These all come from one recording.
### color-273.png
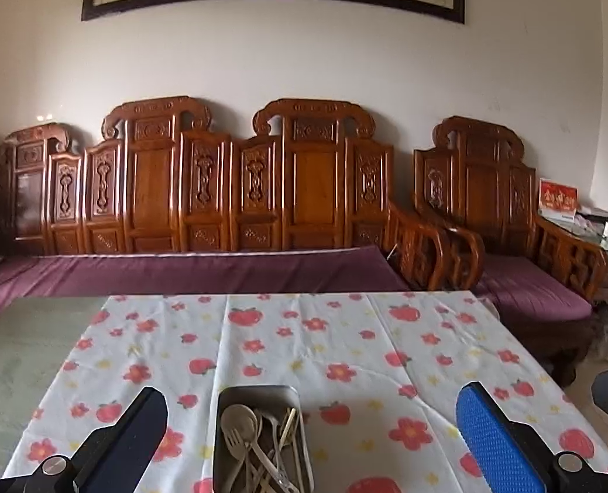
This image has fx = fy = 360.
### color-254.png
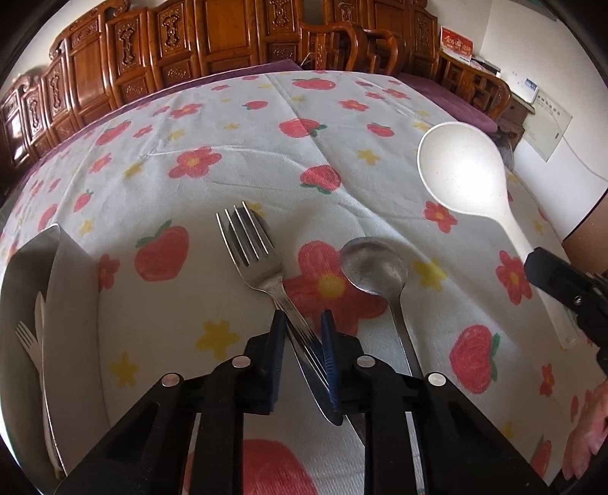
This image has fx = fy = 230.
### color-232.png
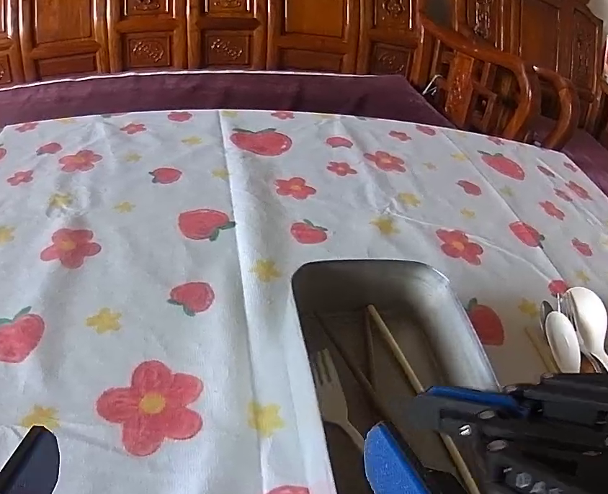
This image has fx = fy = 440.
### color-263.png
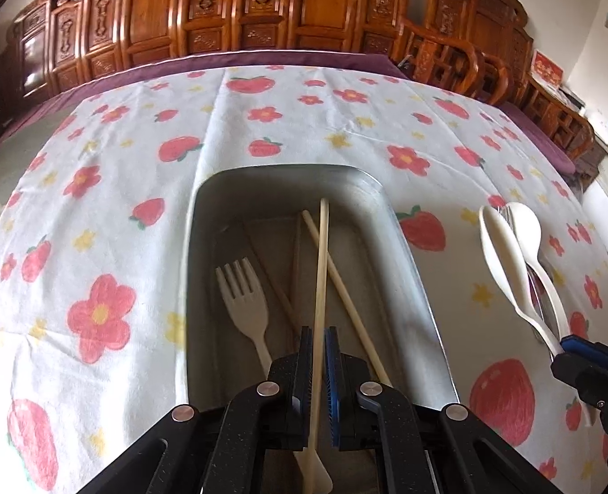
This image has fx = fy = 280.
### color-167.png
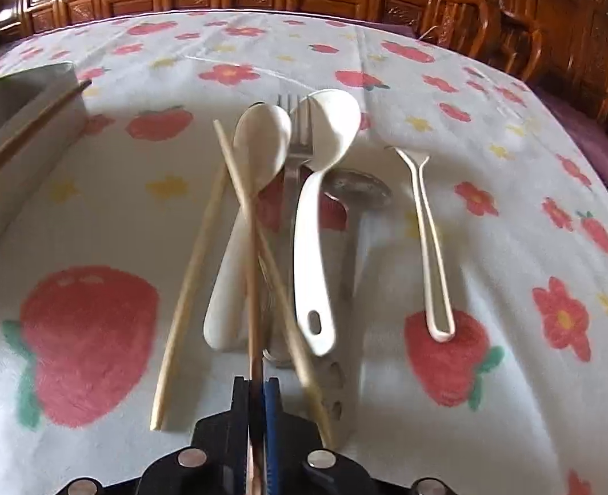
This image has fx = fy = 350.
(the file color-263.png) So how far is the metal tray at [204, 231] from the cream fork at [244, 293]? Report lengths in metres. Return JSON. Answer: {"answer_m": 0.05}
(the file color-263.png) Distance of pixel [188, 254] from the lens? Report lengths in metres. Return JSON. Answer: {"answer_m": 0.13}
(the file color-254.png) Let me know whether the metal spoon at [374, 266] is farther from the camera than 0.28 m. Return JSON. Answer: {"answer": false}
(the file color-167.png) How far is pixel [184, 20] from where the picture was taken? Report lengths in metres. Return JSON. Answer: {"answer_m": 0.47}
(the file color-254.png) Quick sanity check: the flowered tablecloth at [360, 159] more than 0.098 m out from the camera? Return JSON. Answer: {"answer": true}
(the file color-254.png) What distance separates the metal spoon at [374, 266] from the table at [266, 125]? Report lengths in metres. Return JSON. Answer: {"answer_m": 0.21}
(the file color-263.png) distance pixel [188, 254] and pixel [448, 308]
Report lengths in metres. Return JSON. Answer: {"answer_m": 0.19}
